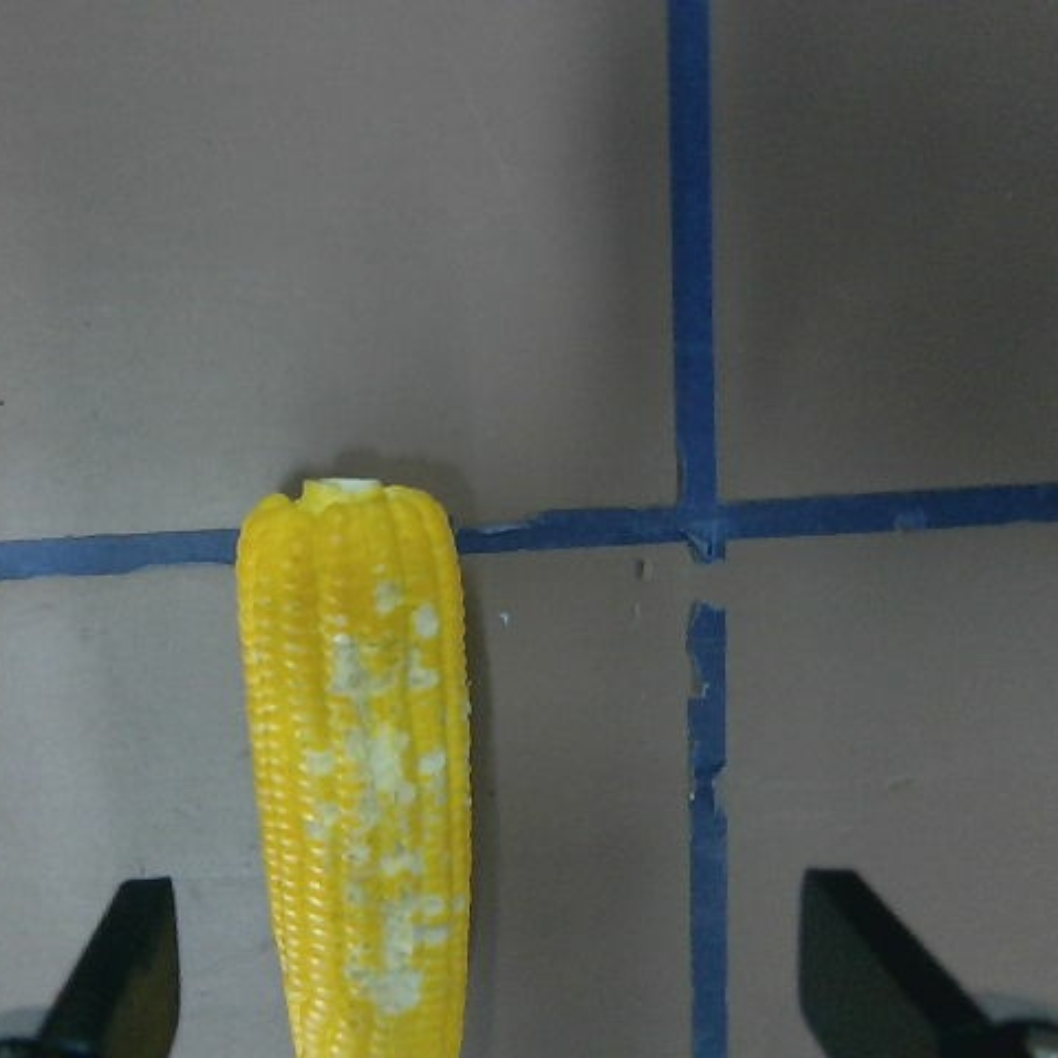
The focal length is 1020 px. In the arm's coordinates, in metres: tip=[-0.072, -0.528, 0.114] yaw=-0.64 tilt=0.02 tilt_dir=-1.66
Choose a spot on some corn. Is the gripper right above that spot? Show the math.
Corn: at (347, 571)
Spot straight below the gripper: (454, 749)
Error right in the picture ≈ -0.022 m
Error up in the picture ≈ 0.042 m
Picture right, in the arm's axes = (cos(yaw), sin(yaw)) = (cos(-0.64), sin(-0.64)) = (0.802, -0.597)
Picture up, in the arm's axes = (-sin(yaw), cos(yaw)) = (0.597, 0.802)
Move = error right × picture right + error up × picture up = -0.022 × (0.802, -0.597) + 0.042 × (0.597, 0.802) = (0.007, 0.047) m
New position = tip + move = (-0.072, -0.528) + (0.007, 0.047) = (-0.065, -0.481) m
Length of the move = √(0.007² + 0.047²) = 0.048 m
Lined up (within 0.02 m)? 0.048 ≥ 0.02, so no
